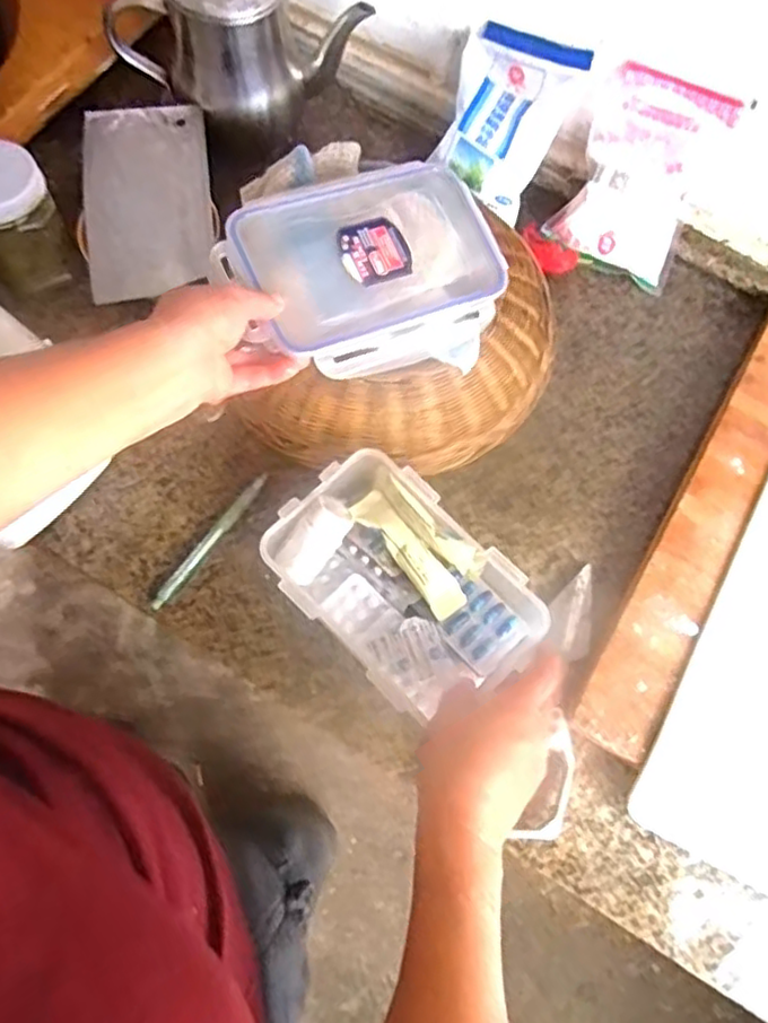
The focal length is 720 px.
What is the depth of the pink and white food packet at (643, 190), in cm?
62.9
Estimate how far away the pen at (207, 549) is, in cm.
56.8
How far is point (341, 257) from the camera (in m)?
0.52
